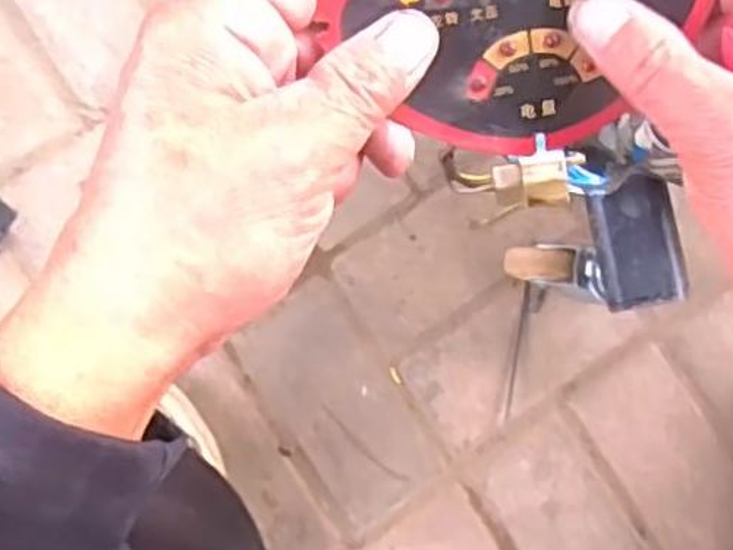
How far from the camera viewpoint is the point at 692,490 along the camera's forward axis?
0.71 m

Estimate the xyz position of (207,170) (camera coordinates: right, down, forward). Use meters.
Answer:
(-0.040, -0.028, 0.239)

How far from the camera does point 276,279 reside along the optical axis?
0.821 ft

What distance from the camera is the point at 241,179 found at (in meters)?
0.24

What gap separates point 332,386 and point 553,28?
0.51 m

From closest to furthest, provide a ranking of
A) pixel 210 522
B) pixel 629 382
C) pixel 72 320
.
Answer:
pixel 72 320
pixel 210 522
pixel 629 382

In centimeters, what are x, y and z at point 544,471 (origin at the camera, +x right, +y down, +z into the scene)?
(14.8, 16.0, 73.7)

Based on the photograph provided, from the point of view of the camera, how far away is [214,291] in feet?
0.80

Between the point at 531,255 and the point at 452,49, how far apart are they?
43.7 centimetres

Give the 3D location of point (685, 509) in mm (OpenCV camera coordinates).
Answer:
(259, 189, 714)

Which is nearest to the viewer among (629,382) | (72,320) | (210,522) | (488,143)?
(72,320)

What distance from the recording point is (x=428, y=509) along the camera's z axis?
0.75 metres

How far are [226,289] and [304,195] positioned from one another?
0.03 metres

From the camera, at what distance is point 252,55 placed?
253 mm

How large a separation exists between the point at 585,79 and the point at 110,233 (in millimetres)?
151

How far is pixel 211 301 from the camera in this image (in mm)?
246

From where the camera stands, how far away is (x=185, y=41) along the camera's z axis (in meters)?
0.24

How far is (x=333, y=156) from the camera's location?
0.823 feet

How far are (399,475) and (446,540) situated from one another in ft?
0.21

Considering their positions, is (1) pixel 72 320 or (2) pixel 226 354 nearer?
(1) pixel 72 320

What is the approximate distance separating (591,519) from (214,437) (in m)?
0.31

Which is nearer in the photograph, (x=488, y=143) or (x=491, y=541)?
(x=488, y=143)

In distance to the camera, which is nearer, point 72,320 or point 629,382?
point 72,320
